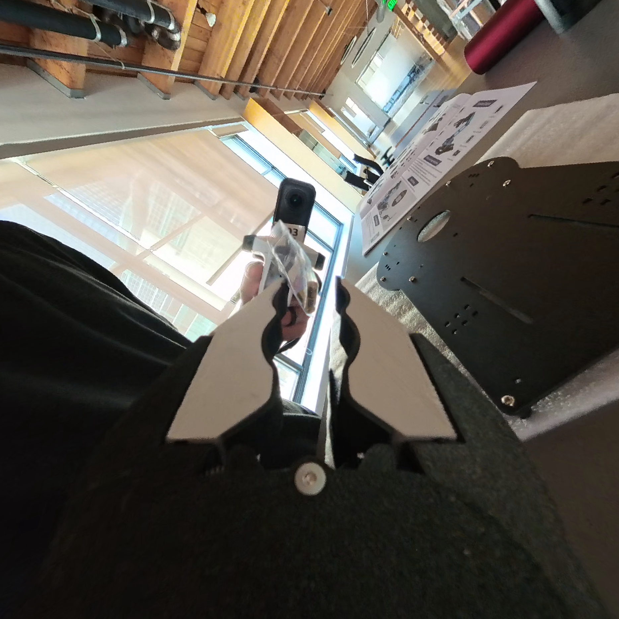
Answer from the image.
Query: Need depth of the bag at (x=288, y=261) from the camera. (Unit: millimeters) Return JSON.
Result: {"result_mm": 189}
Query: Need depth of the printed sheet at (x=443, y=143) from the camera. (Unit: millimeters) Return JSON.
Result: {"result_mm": 449}
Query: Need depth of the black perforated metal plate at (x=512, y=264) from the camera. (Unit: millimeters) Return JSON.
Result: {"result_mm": 161}
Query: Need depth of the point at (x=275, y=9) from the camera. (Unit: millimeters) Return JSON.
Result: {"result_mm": 4135}
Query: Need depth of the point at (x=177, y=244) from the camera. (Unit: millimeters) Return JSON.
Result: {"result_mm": 2146}
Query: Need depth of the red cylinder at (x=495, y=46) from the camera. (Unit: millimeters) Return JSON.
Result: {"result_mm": 444}
